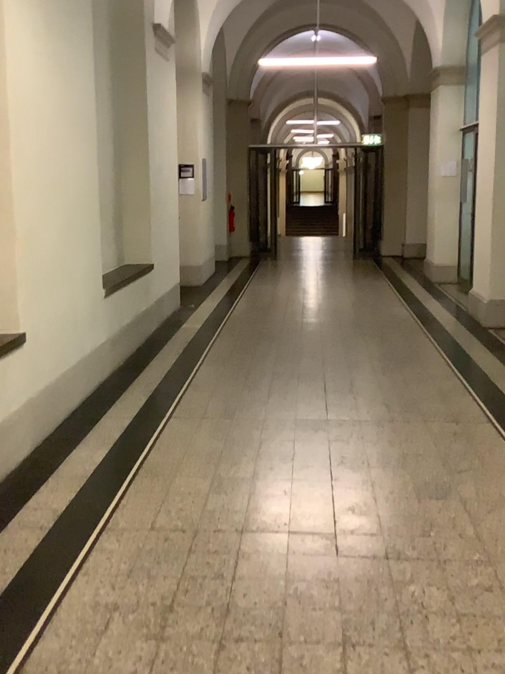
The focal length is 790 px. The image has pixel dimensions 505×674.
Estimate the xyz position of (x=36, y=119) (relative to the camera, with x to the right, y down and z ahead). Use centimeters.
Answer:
(-123, -124, 441)

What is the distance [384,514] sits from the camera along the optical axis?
3.58 m

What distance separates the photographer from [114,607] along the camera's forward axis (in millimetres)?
2848

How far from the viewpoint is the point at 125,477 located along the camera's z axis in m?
4.02

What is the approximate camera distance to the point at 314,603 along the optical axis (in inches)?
113

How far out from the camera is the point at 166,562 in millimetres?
3160

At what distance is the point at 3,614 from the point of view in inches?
110

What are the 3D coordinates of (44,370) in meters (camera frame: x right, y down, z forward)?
(-1.22, 0.19, 4.62)

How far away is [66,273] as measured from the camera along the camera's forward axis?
4.90m

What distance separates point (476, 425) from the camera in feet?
15.6

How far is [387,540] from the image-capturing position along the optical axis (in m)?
3.34

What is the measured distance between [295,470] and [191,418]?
1.06 m

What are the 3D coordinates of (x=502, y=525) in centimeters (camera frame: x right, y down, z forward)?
(108, 81, 348)
